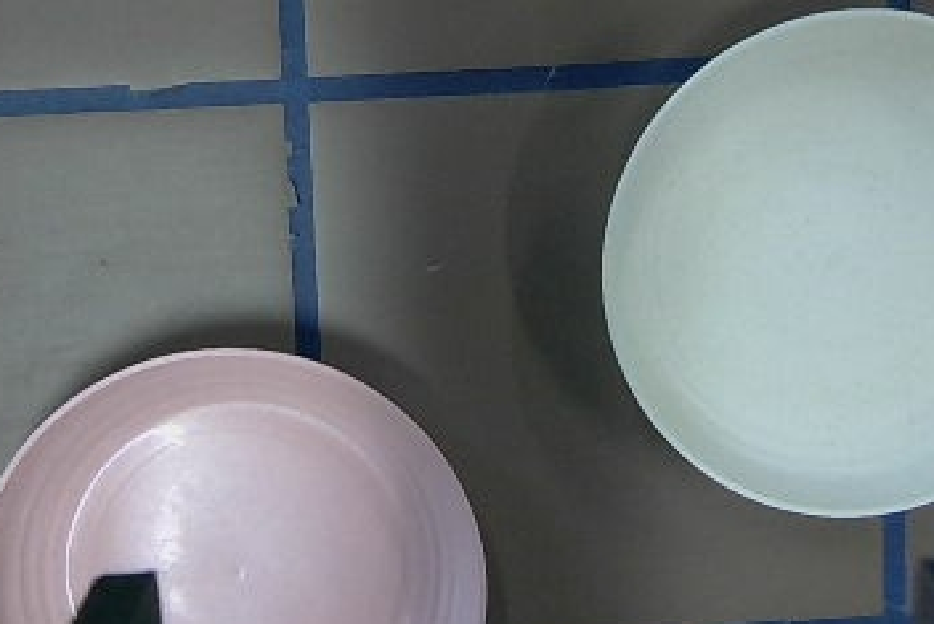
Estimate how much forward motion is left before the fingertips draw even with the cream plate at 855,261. Something like 344 mm.
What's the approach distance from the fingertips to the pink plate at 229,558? 337 mm along the approach axis.
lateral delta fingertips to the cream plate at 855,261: Probably 161 mm to the right.
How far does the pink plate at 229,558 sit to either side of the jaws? From here, 98 mm to the left.
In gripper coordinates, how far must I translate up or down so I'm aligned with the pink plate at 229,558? You'd move 148 mm down.
